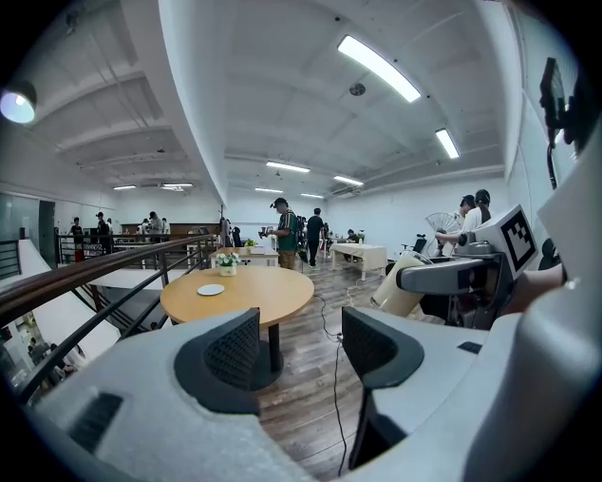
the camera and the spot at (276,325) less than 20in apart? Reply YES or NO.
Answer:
NO
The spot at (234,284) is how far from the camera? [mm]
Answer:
871mm
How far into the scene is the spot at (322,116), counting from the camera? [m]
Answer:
2.613m
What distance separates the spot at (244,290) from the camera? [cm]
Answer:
80.2cm
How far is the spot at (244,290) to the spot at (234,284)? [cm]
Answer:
12.2cm
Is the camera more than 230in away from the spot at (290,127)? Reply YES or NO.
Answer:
NO
